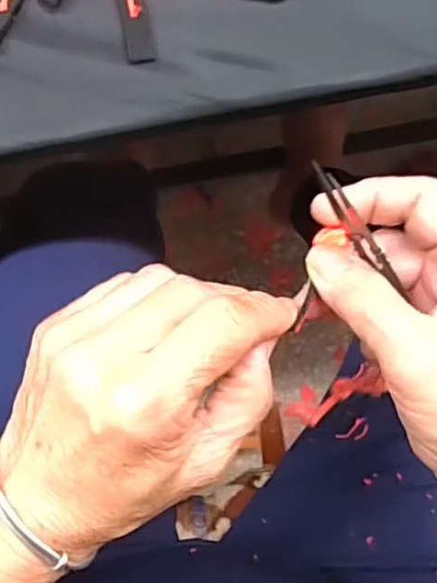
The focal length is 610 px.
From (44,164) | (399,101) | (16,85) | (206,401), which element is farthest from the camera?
(399,101)

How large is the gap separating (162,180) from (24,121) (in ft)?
2.55

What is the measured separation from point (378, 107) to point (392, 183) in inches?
35.74

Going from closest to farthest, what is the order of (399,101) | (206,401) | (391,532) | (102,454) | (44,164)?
1. (102,454)
2. (206,401)
3. (391,532)
4. (44,164)
5. (399,101)

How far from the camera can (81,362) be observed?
0.19m

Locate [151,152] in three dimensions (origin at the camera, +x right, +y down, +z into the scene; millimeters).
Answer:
(-110, -228, 1021)

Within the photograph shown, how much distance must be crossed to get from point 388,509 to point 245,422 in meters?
0.20

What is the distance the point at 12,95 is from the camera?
0.916 feet

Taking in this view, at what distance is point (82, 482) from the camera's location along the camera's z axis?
19.9cm

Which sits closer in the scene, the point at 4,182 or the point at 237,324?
the point at 237,324

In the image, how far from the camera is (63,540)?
0.21 meters

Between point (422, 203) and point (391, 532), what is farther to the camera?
point (391, 532)

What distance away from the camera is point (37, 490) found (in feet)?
0.68

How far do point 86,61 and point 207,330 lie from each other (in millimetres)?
152

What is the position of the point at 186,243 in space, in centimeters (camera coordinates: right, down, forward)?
(-5.7, -8.4, 109.4)

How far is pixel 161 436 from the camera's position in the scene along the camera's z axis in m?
0.19

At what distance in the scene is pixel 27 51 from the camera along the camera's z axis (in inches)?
11.02

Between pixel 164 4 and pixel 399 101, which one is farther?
pixel 399 101

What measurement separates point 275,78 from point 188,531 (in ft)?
1.08

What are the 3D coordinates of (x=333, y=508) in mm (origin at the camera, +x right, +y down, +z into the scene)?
(74, 139, 389)

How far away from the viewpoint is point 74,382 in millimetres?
188

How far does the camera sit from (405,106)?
41.77 inches

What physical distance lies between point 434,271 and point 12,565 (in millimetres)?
195
